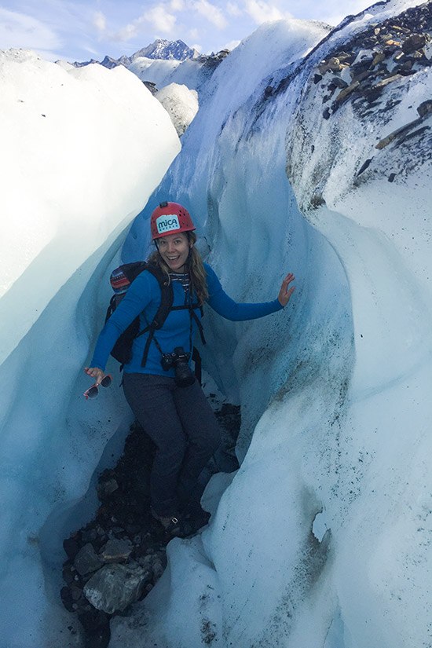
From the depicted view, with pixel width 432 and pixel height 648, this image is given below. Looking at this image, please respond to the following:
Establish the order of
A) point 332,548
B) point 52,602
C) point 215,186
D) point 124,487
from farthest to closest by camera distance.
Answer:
point 215,186 > point 124,487 > point 52,602 > point 332,548

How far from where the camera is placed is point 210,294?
120 inches

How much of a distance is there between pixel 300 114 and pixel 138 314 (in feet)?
4.81

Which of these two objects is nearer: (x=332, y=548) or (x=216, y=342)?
(x=332, y=548)

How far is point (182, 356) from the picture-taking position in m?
2.91

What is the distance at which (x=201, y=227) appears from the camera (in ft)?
14.5

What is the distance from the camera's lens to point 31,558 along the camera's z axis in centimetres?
271

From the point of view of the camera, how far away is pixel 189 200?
4.50 metres

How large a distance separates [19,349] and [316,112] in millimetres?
2048

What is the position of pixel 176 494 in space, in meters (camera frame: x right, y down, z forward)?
(-0.26, 1.13, 3.13)

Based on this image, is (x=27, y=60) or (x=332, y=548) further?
(x=27, y=60)

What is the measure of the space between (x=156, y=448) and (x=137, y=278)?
4.86ft

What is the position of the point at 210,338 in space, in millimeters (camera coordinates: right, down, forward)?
(-51, 123, 4109)

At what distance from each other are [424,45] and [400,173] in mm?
958

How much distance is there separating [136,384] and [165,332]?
1.20ft

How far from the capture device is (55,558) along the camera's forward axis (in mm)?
2928

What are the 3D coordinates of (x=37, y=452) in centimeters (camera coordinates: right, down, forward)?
(-105, 76, 279)

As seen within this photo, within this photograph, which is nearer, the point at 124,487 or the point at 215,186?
the point at 124,487

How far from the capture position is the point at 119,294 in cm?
301

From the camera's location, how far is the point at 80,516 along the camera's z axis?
3150 mm

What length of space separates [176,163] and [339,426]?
365cm

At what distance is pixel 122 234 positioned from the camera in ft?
12.3

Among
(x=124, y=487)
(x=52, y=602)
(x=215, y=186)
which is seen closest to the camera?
(x=52, y=602)
